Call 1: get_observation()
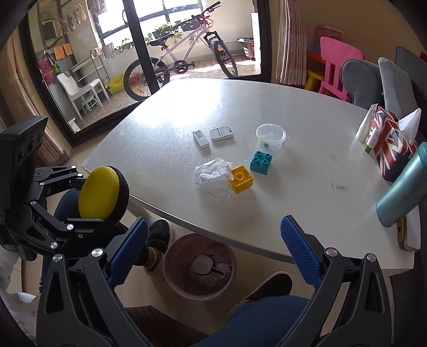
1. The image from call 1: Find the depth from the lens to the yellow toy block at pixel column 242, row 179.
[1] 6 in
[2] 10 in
[2] 10 in
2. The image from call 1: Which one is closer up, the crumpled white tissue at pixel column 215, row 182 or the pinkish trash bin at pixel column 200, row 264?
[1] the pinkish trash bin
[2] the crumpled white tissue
[2] the crumpled white tissue
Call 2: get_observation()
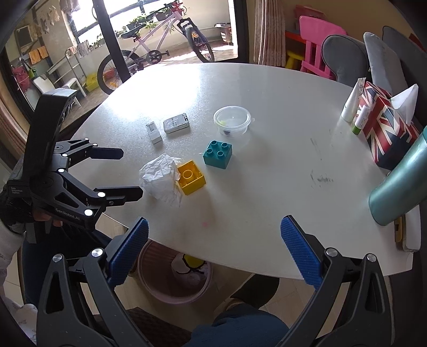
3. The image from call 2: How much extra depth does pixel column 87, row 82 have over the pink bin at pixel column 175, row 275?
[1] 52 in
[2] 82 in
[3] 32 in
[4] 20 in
[1] 52 in
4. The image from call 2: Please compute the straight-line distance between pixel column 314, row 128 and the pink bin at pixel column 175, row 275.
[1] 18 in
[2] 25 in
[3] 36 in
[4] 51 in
[2] 25 in
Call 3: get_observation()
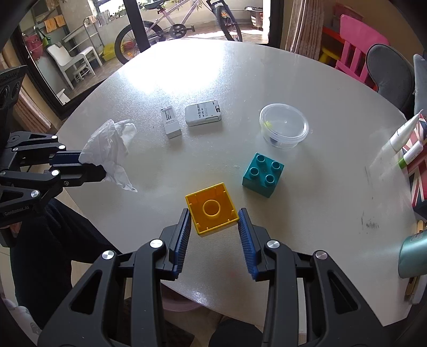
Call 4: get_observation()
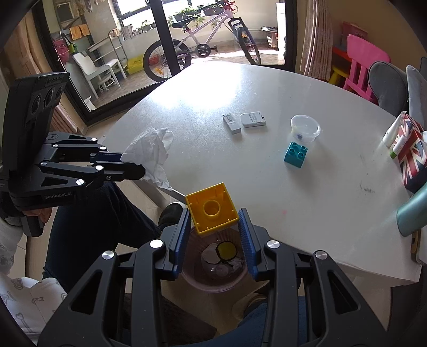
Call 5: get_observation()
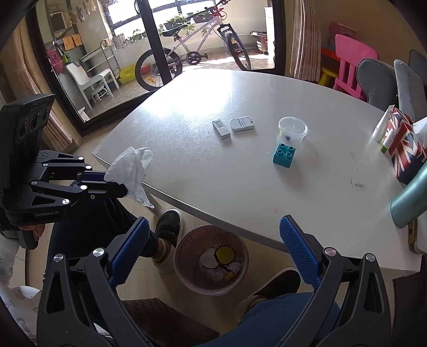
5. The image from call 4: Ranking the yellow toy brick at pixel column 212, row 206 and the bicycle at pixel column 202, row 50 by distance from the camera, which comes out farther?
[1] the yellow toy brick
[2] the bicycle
[2] the bicycle
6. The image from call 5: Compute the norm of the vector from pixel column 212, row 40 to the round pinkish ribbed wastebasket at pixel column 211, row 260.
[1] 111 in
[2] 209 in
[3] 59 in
[1] 111 in
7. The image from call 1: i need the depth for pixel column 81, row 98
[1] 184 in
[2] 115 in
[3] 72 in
[3] 72 in
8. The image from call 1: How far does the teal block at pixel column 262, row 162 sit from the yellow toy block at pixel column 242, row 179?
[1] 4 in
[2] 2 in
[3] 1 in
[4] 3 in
[2] 2 in
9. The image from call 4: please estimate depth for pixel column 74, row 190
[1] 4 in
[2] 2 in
[1] 4 in
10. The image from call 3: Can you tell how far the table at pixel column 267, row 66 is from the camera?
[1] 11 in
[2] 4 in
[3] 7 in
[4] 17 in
[1] 11 in
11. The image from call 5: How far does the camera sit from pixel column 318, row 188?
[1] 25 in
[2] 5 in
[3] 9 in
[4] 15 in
[3] 9 in
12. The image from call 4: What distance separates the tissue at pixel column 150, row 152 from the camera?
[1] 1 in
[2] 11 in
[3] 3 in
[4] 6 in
[4] 6 in
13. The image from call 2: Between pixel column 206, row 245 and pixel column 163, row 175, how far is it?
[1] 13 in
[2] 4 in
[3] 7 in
[2] 4 in
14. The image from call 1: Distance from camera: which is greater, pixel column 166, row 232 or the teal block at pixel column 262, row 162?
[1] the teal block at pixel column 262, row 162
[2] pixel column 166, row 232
[2] pixel column 166, row 232
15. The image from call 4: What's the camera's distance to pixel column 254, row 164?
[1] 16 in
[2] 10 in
[2] 10 in
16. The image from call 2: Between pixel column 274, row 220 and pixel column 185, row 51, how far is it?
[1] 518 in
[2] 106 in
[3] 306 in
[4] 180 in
[2] 106 in
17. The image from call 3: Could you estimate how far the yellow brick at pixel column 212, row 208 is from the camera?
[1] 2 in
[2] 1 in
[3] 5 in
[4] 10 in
[3] 5 in
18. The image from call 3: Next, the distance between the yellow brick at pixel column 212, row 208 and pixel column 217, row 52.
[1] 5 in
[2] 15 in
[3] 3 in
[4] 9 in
[2] 15 in
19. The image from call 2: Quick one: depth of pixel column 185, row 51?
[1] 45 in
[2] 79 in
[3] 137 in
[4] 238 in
[2] 79 in
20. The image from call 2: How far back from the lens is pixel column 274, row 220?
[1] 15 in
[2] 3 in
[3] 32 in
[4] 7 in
[4] 7 in
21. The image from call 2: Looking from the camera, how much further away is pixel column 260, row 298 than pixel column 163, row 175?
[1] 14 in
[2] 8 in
[2] 8 in
